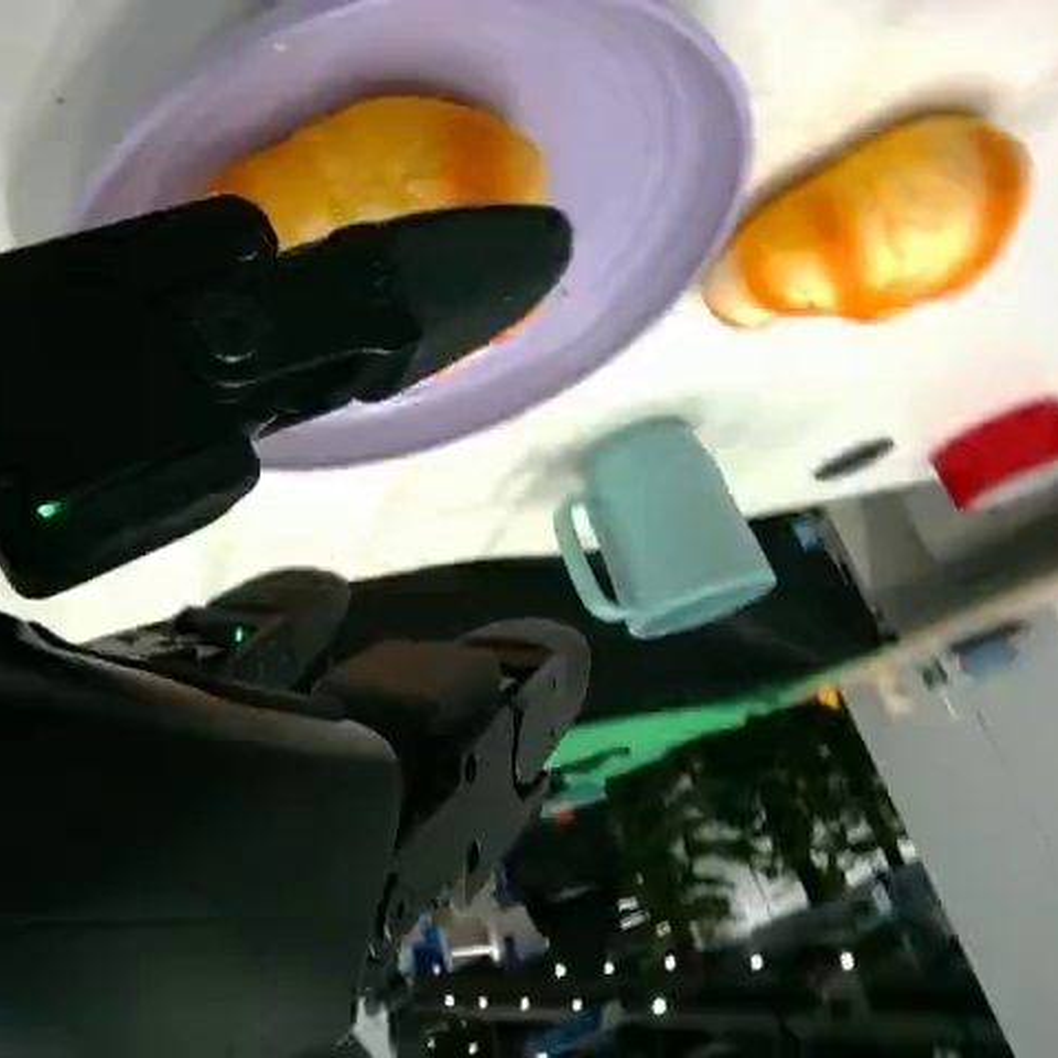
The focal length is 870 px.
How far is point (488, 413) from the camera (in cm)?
33.4
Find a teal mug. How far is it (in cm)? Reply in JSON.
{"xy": [666, 527], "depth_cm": 42.6}
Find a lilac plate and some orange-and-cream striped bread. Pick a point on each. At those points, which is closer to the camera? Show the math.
Lilac plate: at (662, 155), depth ≈ 24.5 cm
Orange-and-cream striped bread: at (378, 175), depth ≈ 19.7 cm
Depths: 19.7 < 24.5
Closer: orange-and-cream striped bread
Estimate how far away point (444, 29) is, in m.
0.193
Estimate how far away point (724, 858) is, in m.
3.723
